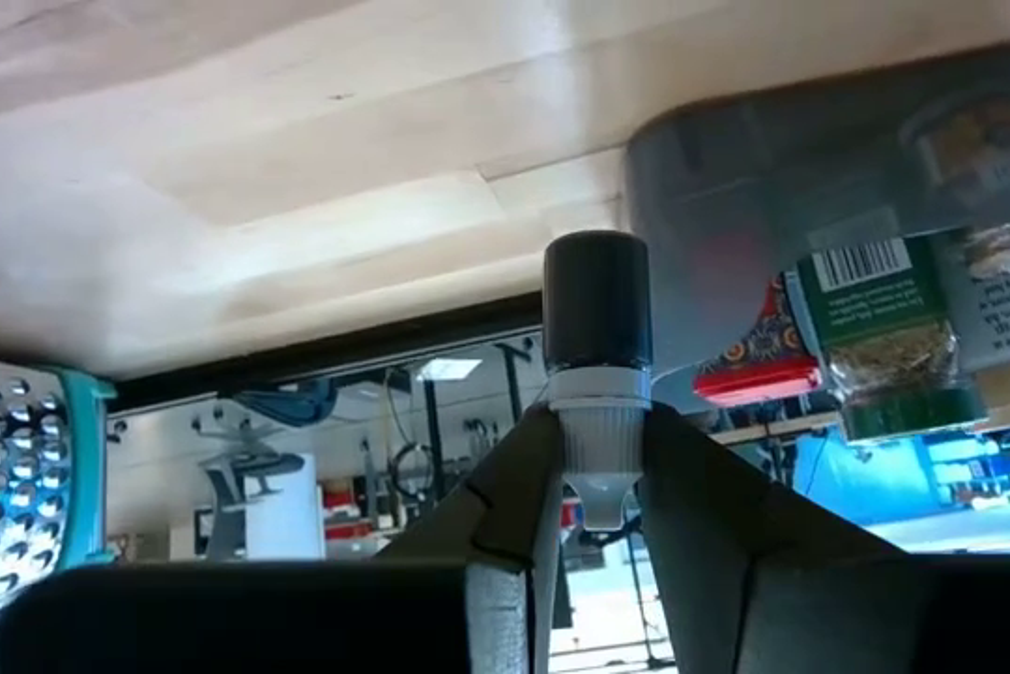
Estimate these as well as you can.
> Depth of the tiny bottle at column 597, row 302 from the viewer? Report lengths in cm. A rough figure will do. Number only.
10
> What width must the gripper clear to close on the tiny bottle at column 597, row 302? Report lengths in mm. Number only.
17
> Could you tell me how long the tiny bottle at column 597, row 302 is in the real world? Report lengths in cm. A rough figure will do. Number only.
5
